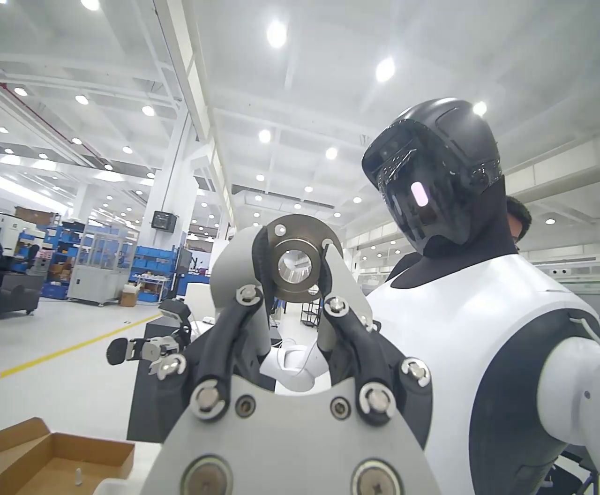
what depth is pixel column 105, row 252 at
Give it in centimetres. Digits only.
535.9
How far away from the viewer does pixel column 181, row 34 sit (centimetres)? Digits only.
397.2
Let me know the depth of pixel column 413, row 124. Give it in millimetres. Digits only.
302
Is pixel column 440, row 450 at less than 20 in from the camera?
Yep
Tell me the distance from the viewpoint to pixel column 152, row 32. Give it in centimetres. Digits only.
411.0
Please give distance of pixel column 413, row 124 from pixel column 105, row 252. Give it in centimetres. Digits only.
697.3
